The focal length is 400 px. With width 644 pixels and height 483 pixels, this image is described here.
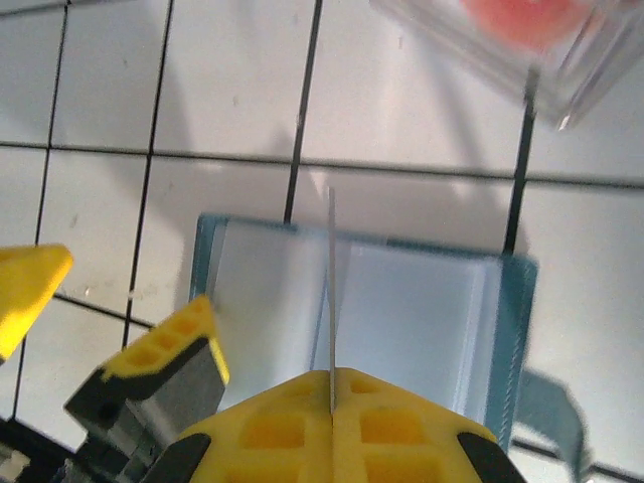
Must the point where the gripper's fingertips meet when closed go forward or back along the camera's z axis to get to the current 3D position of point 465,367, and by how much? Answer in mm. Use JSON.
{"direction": "forward", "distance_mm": 64}

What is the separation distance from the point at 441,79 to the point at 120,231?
201 mm

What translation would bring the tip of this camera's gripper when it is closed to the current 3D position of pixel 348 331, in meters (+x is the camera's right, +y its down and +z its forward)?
(0.010, 0.003, 0.083)

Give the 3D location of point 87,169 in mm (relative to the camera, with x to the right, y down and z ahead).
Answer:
(-154, -50, 259)

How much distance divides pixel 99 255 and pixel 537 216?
0.807 ft

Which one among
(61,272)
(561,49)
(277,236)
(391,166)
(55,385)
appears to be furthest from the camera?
(55,385)

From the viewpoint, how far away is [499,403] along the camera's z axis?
0.15 metres

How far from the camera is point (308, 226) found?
0.19 meters

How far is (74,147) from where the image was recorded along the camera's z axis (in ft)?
0.87

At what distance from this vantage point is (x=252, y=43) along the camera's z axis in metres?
0.21

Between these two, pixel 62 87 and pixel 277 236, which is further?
pixel 62 87

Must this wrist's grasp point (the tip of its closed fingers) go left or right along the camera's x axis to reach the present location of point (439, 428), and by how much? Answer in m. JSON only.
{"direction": "right", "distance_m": 0.017}

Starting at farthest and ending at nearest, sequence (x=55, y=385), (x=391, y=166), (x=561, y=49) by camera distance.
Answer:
1. (x=55, y=385)
2. (x=391, y=166)
3. (x=561, y=49)

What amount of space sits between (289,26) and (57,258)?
0.18 m

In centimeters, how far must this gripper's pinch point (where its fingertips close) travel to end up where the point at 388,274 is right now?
8.6

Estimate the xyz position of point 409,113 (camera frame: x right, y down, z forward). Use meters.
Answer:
(0.038, -0.057, 0.172)

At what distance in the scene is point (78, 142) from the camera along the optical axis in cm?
26.3

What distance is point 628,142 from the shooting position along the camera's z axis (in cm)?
13.9

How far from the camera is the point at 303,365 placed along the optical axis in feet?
0.61

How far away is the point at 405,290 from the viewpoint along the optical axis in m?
0.17

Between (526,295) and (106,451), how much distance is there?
0.532 ft

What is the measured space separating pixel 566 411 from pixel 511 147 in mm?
101

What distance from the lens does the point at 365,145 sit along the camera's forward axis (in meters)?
0.18

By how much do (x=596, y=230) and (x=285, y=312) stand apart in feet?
0.43

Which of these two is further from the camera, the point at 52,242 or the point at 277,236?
the point at 52,242

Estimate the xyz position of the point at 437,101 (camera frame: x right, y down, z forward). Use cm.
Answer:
(4.9, -6.1, 16.7)

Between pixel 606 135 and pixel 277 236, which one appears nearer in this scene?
pixel 606 135
